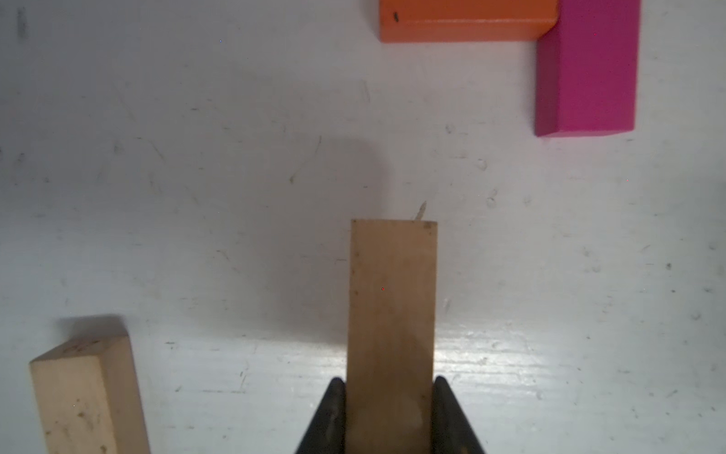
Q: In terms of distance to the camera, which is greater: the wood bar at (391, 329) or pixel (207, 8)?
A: pixel (207, 8)
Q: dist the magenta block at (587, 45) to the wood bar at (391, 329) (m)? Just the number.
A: 0.107
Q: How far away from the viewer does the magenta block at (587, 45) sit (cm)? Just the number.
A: 9.5
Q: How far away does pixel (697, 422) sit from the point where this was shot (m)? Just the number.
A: 0.127
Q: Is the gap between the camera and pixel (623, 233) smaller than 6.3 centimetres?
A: No.
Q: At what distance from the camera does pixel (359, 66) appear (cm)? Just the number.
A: 11.3
